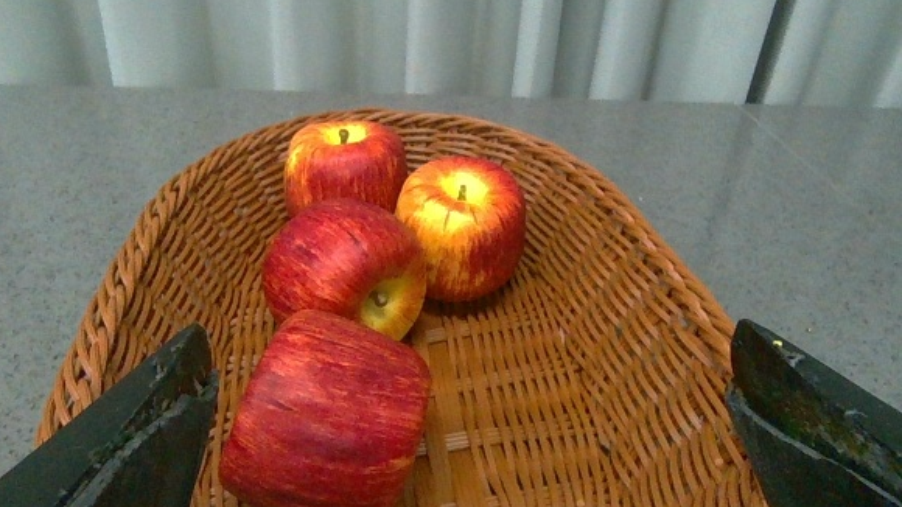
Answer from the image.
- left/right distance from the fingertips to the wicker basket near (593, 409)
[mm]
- right: 73 mm
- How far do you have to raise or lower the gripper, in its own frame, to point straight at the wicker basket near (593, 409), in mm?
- down: 141 mm
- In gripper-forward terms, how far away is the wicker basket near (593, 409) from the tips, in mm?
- 107 mm
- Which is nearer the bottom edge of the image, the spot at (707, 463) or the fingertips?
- the spot at (707, 463)
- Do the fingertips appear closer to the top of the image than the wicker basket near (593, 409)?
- yes
